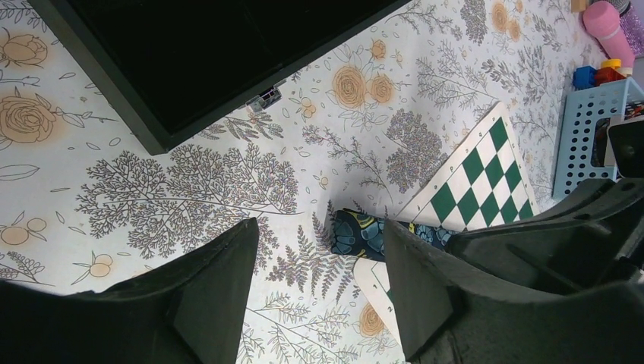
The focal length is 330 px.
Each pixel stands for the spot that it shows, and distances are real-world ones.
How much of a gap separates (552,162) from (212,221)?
22.47 inches

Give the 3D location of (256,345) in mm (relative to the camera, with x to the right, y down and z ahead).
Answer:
(-56, 134, 273)

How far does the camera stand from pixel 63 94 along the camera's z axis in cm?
19.4

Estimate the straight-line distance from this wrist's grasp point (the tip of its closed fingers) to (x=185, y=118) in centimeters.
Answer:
8.7

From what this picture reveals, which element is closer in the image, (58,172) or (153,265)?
(58,172)

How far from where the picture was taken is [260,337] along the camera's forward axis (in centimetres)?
27.4

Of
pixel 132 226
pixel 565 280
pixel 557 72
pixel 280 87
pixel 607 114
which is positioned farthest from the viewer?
pixel 557 72

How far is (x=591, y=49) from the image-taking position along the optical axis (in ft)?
2.03

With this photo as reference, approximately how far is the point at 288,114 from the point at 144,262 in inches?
6.15

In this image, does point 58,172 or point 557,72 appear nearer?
point 58,172

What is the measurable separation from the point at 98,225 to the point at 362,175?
0.22 m

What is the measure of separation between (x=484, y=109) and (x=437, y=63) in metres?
0.11

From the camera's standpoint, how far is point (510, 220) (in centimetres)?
48.5

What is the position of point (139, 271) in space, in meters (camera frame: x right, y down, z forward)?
(-0.126, 0.059, 0.222)

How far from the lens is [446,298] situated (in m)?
0.07

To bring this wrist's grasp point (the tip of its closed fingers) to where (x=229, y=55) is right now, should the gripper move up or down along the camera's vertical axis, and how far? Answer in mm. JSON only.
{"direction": "up", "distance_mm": 97}

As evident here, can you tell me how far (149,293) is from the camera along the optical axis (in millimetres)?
65

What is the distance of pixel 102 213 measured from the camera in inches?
8.20

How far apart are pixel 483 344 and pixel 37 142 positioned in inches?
9.52

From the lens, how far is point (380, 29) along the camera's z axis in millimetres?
327

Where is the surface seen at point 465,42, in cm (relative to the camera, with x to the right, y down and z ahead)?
(17.8, -17.8, 40.4)

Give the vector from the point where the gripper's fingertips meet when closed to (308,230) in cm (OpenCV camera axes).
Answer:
(-1.1, 2.2, 14.5)

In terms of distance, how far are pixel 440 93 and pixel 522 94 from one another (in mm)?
196

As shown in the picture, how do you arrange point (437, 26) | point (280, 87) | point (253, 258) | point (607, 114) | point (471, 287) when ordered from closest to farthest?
point (471, 287), point (253, 258), point (280, 87), point (437, 26), point (607, 114)

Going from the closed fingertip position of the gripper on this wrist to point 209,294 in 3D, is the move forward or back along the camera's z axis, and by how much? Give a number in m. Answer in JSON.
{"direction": "back", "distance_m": 0.061}

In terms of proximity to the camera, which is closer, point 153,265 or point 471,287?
point 471,287

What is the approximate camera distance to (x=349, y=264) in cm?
32.2
